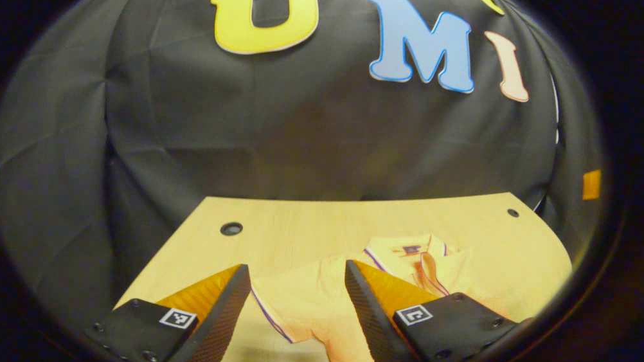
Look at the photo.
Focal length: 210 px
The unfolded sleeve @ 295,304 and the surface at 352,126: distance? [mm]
About 468 mm.
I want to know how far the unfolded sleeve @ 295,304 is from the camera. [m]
About 0.264 m.
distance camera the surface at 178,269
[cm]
About 30.0 cm.
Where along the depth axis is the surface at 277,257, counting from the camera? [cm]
About 38.1 cm.
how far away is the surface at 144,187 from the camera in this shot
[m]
About 0.545 m.
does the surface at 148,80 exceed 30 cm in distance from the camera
Yes.
